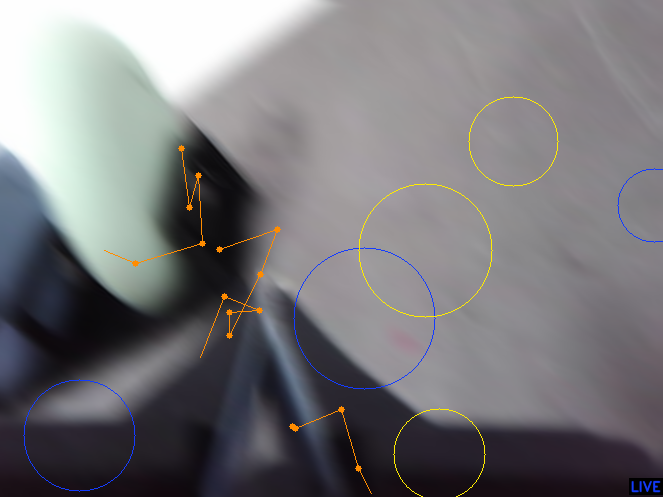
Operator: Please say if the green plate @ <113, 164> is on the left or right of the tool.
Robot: left
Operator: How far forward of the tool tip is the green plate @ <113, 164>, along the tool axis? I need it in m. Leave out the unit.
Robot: 0.226
